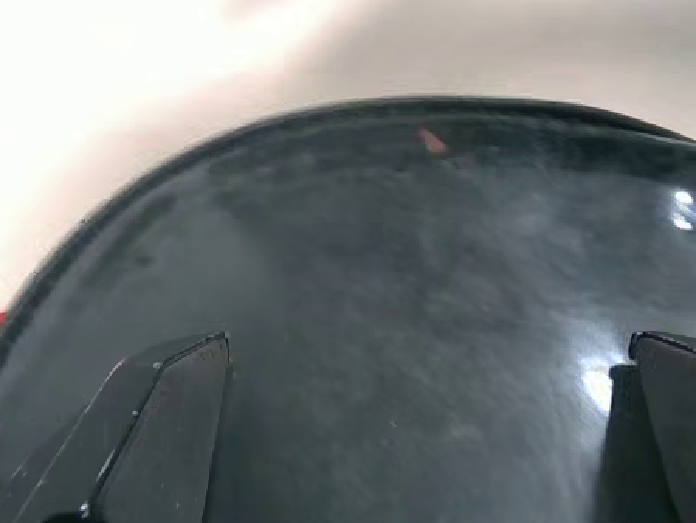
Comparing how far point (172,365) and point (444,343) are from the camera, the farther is point (444,343).
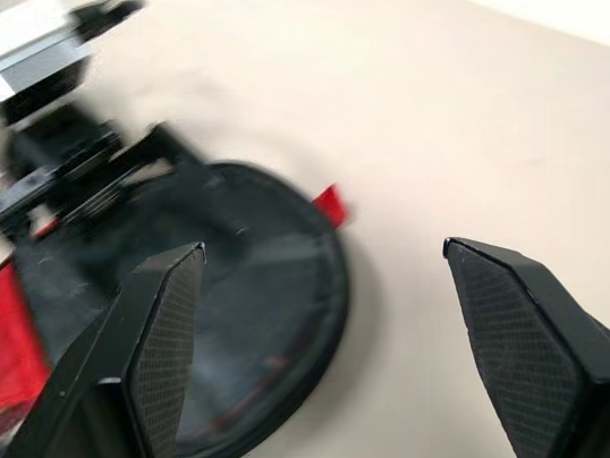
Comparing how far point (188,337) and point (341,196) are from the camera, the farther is point (341,196).
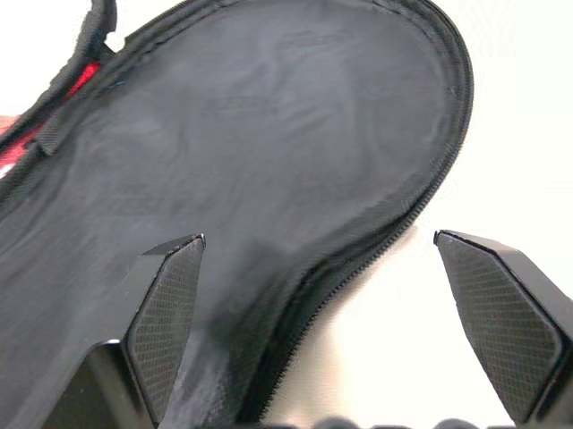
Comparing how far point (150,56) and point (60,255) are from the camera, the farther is point (150,56).
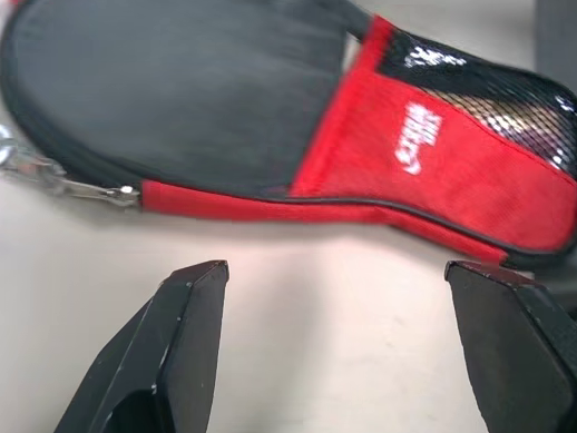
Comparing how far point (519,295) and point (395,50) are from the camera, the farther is point (395,50).
